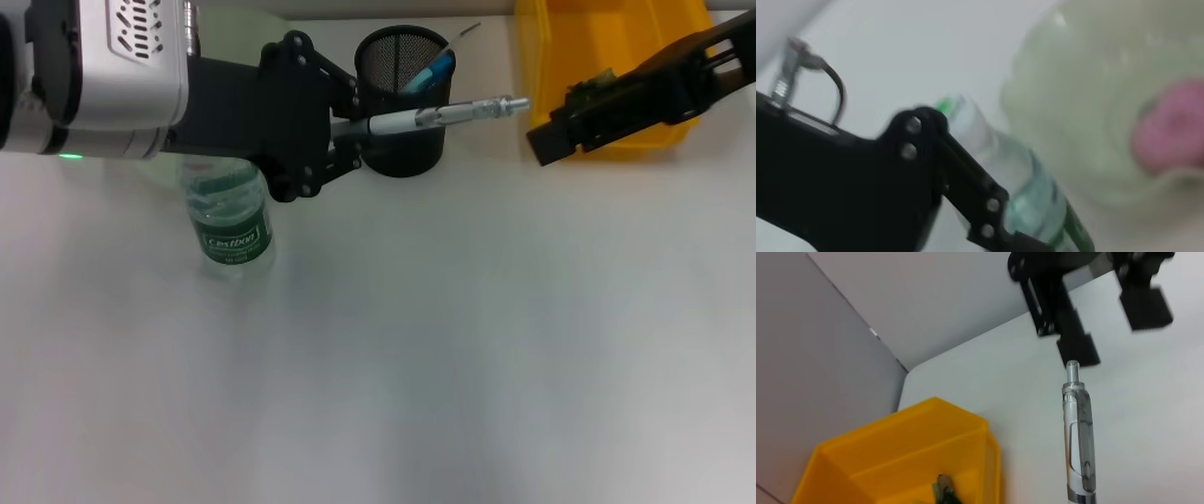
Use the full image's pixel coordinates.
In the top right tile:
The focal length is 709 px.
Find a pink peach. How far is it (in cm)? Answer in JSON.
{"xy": [1191, 124], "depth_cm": 45.0}
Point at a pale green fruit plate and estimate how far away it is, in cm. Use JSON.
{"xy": [1088, 106], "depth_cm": 55.7}
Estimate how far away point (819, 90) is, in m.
0.776
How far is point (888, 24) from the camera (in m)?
0.779
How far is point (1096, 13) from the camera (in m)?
0.559
